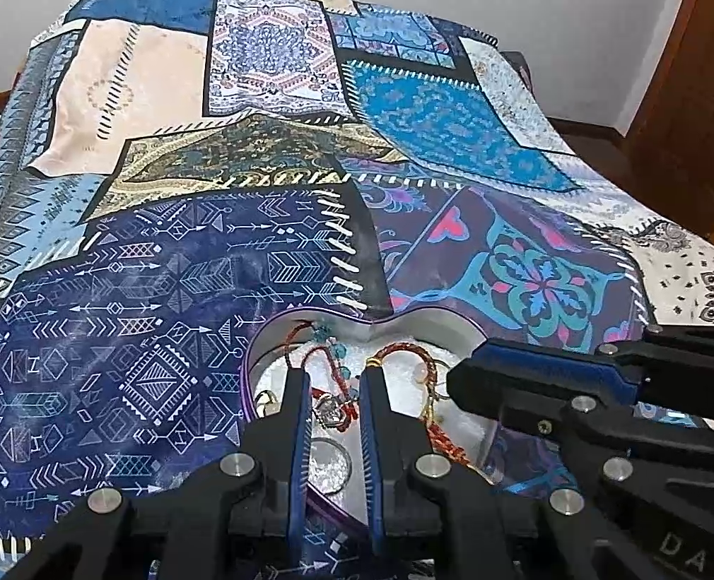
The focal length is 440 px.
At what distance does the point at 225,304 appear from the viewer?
18.7 centimetres

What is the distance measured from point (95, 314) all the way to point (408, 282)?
5.94 inches

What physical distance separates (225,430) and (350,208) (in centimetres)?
13.2

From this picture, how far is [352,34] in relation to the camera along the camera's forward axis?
551 mm

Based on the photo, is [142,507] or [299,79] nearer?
[142,507]

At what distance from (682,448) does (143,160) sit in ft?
1.227

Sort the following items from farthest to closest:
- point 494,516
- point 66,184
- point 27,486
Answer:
1. point 66,184
2. point 27,486
3. point 494,516

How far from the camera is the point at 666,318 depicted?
0.255 meters

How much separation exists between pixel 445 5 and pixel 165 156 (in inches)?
53.15

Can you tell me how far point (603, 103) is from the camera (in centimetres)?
175.2

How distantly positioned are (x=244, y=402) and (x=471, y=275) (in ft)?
0.439

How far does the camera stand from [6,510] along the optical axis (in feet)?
0.394

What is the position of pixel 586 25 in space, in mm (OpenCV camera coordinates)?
(982, -1093, 1388)

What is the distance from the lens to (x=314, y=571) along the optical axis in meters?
0.132

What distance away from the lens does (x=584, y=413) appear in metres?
0.096

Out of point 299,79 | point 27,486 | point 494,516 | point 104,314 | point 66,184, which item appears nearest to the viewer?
point 494,516

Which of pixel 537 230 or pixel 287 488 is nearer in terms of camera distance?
pixel 287 488

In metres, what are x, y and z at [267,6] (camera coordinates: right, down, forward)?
(-0.130, -0.421, 0.537)

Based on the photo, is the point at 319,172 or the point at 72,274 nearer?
the point at 72,274

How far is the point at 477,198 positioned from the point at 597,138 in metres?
2.119

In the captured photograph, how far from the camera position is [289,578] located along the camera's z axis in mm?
128

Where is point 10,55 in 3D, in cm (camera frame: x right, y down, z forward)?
(-108.5, -73.1, 88.5)

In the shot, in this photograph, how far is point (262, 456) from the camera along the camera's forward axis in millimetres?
84
